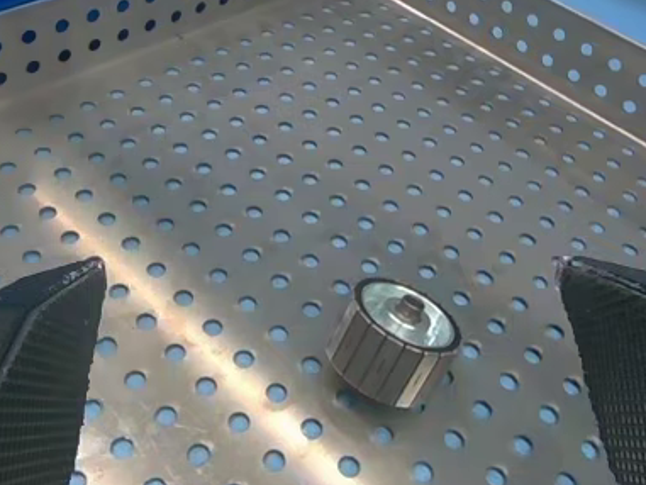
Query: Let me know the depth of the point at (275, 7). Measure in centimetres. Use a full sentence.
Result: The point at (275, 7) has a depth from the camera of 39.4 cm.
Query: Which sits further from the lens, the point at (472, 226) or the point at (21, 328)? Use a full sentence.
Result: Comparing the point at (21, 328) with the point at (472, 226), the object at greater depth is the point at (472, 226).
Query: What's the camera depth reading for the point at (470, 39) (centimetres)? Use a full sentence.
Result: Along the camera's viewing axis, the point at (470, 39) is 40.5 cm out.
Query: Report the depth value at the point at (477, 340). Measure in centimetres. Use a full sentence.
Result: The estimated depth of the point at (477, 340) from the camera is 25.8 cm.
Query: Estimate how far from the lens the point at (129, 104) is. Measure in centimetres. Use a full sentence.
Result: The range from the camera to the point at (129, 104) is 31.1 cm.
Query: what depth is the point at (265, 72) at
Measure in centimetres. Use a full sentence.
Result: Measured from the camera, the point at (265, 72) is 34.8 cm away.
